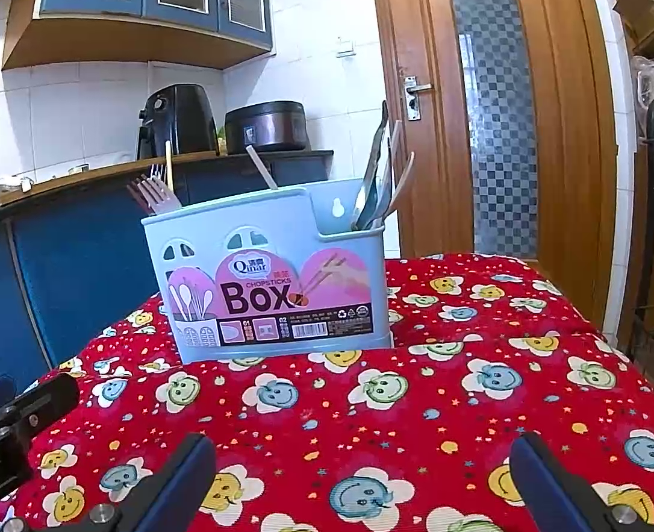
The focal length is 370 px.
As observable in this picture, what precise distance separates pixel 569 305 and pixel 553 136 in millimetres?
1107

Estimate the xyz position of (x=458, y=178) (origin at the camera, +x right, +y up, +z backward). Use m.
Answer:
(0.484, 0.344, -1.311)

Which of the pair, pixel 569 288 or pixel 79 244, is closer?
pixel 79 244

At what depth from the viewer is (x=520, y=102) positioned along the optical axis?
1134mm

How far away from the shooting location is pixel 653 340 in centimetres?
27.3

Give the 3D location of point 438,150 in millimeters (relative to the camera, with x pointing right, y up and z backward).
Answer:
(406, 451, -1313)

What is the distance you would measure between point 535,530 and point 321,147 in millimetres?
1571

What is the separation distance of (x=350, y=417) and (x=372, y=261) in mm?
112

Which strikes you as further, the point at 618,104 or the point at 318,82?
the point at 318,82

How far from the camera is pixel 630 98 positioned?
88.5cm

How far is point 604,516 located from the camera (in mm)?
50

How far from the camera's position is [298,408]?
0.226 metres

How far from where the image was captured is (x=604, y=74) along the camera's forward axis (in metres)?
0.939

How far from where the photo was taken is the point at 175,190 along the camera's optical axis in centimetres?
84.1

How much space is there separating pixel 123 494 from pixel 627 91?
5.244ft

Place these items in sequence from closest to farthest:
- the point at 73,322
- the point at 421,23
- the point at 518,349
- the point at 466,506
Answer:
1. the point at 466,506
2. the point at 518,349
3. the point at 73,322
4. the point at 421,23

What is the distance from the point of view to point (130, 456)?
0.629ft
